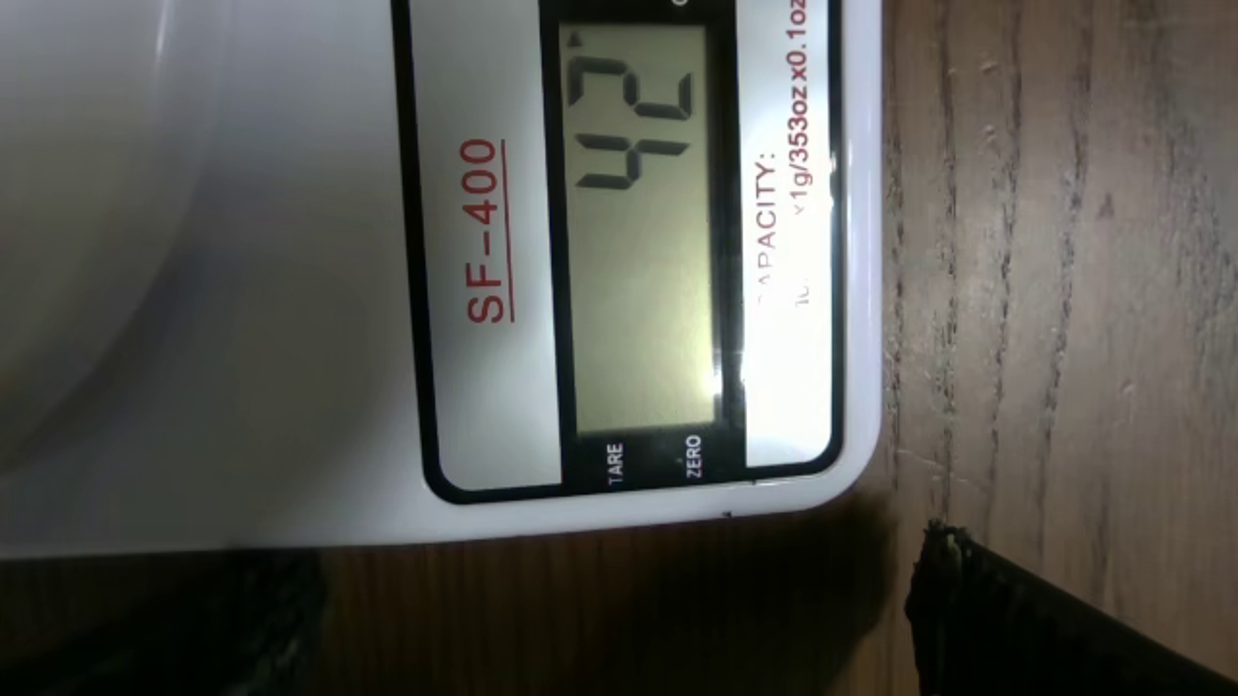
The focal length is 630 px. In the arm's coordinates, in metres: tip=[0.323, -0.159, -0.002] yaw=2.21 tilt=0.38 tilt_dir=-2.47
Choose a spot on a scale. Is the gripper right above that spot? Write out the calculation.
Scale: pixel (254, 290)
Going straight down, the gripper lands at: (617, 545)
Error right in the picture ≈ -0.046 m
Error up in the picture ≈ 0.042 m
Picture right, in the arm's axes = (cos(yaw), sin(yaw)) = (cos(2.21), sin(2.21)) = (-0.597, 0.803)
Picture up, in the arm's axes = (-sin(yaw), cos(yaw)) = (-0.803, -0.597)
Move = error right · picture right + error up · picture up = -0.046 · (-0.597, 0.803) + 0.042 · (-0.803, -0.597) = (-0.006, -0.062) m
Target = tip + move = (0.323, -0.159) + (-0.006, -0.062) = (0.317, -0.221) m
Distance to move = √((-0.006)² + (-0.062)²) = 0.062 m
Lined up (within 0.02 m)? 0.062 ≥ 0.02, so no
